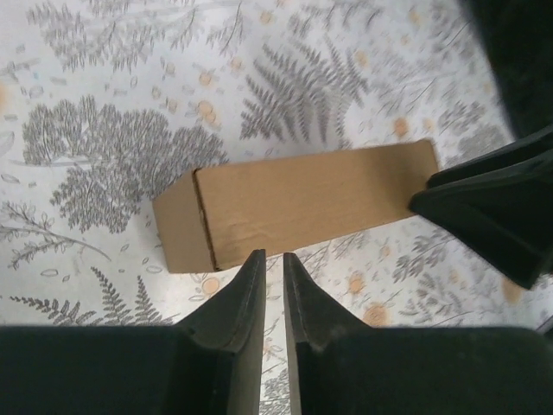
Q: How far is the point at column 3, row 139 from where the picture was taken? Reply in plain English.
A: The z-distance from the camera to the point at column 3, row 139 is 0.219 m.
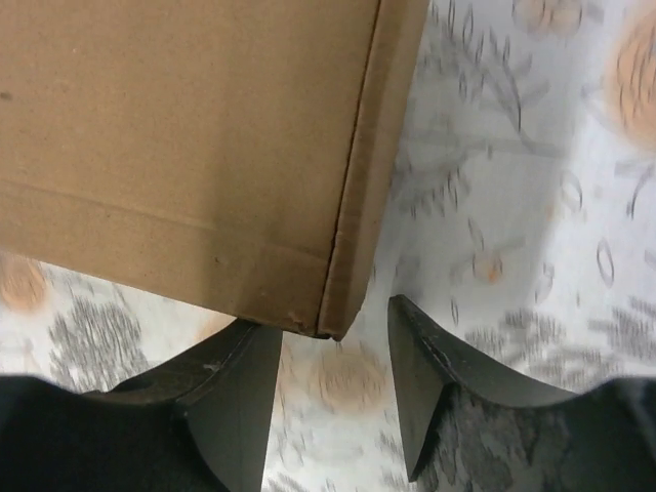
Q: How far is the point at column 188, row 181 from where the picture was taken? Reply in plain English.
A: The z-distance from the camera to the point at column 188, row 181 is 0.110 m.
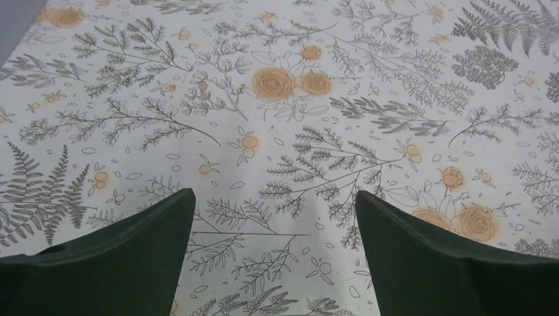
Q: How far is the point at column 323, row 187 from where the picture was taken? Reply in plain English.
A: The z-distance from the camera to the point at column 323, row 187 is 0.222 m.
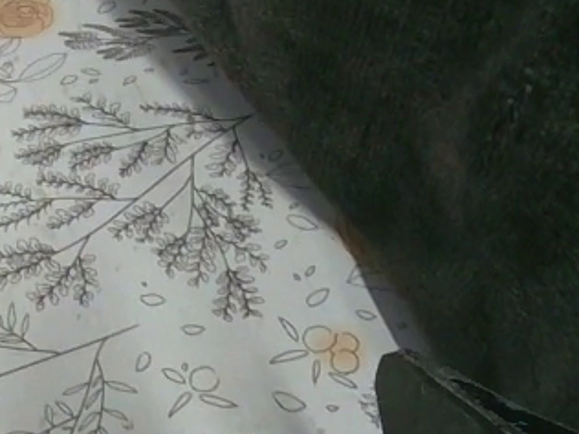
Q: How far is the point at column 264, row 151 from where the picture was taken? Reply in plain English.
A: The z-distance from the camera to the point at column 264, row 151 is 0.276 m.
